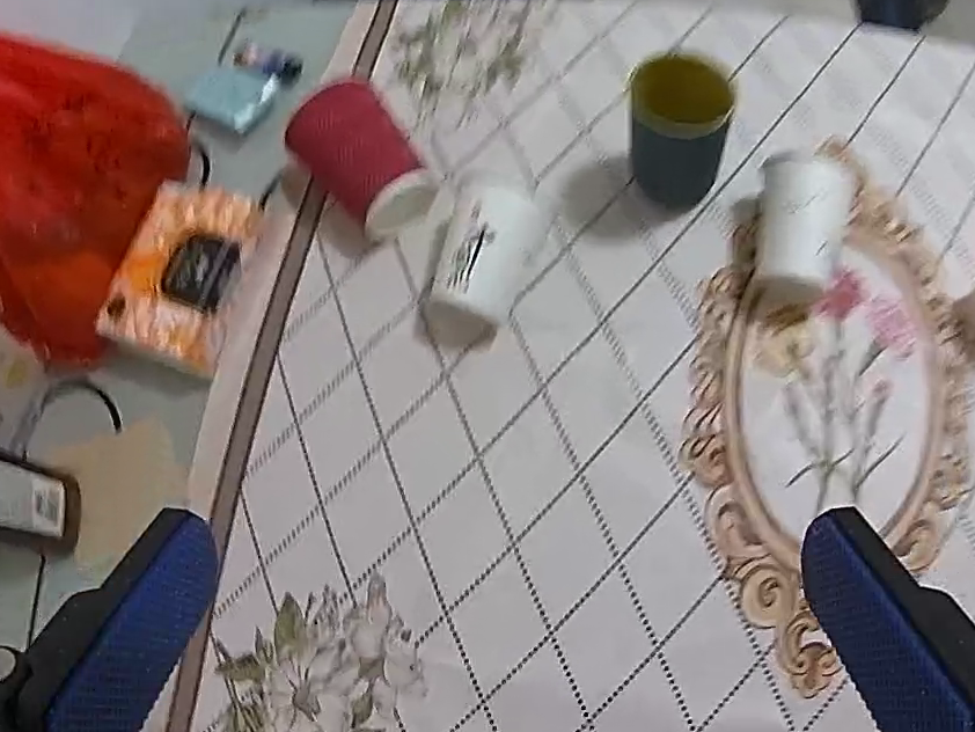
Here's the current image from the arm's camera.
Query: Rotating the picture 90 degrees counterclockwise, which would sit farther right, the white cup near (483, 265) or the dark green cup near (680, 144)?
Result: the white cup
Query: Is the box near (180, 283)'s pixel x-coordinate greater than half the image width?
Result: no
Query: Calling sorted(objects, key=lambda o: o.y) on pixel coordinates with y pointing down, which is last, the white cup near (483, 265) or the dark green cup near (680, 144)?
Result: the white cup
